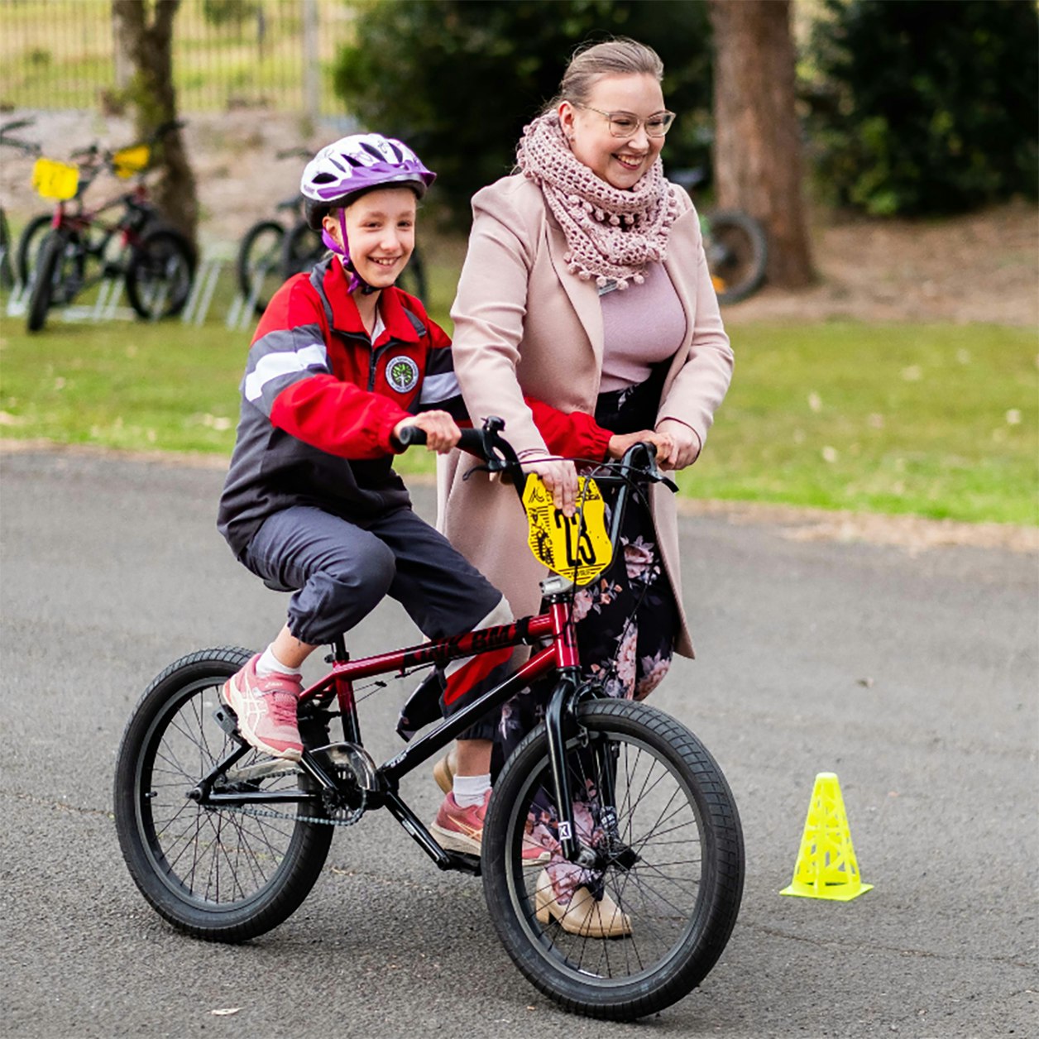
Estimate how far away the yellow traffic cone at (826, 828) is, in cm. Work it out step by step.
Edges: (834, 773), (796, 896)
True size ≈ 33.9 cm
Size in pixels = √((834 - 796)² + (896 - 773)²) = 129 px
Focal length ≈ 1760 px
Distance from the camera = focal length · true size / size in pixels = 1760 · 33.9 / 129 = 462.5 cm
